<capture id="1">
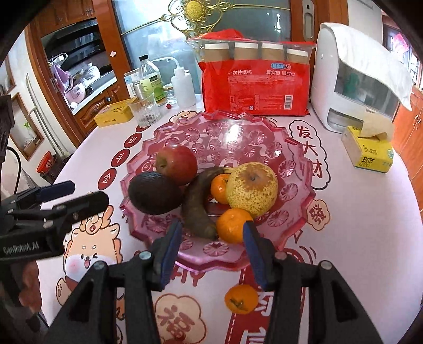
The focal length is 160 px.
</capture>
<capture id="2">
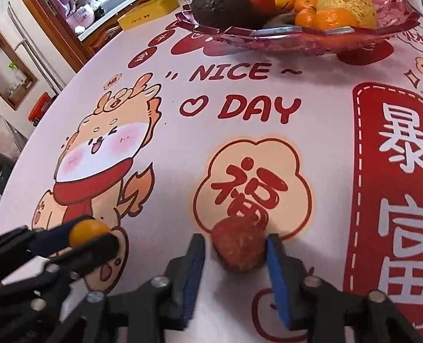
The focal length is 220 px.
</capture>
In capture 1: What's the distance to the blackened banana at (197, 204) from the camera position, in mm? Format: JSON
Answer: {"estimate_mm": 211}
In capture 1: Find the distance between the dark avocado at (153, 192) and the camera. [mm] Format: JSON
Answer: {"estimate_mm": 179}
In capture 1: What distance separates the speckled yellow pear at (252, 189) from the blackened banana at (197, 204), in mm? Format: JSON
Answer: {"estimate_mm": 77}
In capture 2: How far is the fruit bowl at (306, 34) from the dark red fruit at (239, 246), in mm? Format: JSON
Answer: {"estimate_mm": 132}
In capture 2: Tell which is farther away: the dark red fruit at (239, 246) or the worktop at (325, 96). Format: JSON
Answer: {"estimate": "worktop"}
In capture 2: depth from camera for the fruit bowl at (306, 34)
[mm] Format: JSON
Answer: {"estimate_mm": 110}
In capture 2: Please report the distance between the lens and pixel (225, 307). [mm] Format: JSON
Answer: {"estimate_mm": 112}
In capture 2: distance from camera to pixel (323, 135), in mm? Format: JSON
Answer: {"estimate_mm": 146}
